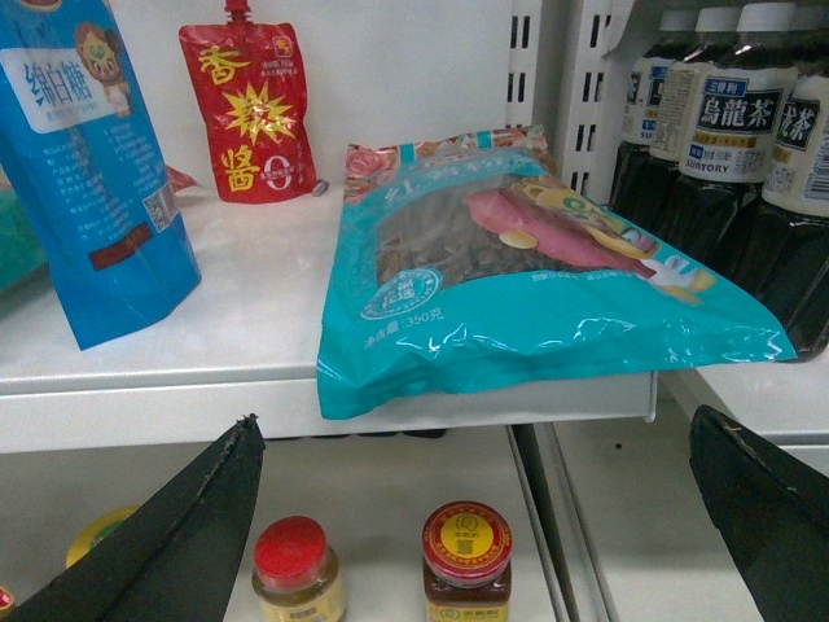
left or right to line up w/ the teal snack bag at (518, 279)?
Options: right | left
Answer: right
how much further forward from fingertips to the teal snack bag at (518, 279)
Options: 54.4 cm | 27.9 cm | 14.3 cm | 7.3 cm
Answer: 14.3 cm
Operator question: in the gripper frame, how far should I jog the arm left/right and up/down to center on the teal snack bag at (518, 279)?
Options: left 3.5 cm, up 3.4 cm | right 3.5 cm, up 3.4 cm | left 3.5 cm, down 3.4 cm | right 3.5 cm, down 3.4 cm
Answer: right 3.5 cm, down 3.4 cm
